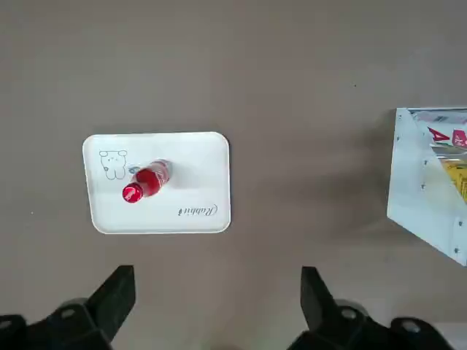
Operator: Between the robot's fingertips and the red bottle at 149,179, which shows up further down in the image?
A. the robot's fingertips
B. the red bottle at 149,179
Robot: A.
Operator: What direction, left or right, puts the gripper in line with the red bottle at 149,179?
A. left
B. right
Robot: A.
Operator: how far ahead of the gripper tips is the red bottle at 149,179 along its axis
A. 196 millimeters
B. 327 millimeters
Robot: B.
